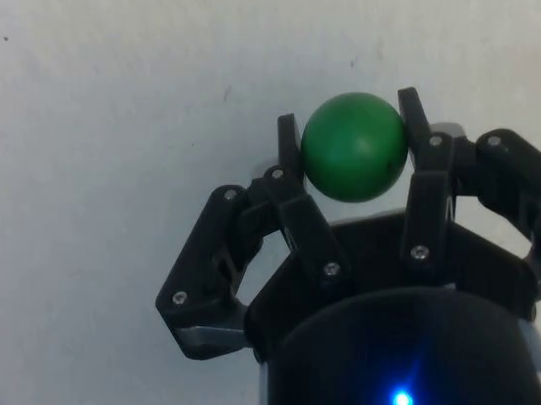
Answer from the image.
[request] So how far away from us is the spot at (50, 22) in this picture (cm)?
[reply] Looks like 36.9 cm.
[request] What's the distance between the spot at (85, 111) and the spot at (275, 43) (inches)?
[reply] Around 5.3 in.
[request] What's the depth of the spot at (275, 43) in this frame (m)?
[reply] 0.364 m from the camera.
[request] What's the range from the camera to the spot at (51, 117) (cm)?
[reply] About 40.3 cm.
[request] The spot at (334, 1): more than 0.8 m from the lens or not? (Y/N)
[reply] N.
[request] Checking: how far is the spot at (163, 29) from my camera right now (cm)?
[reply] Roughly 36.5 cm.
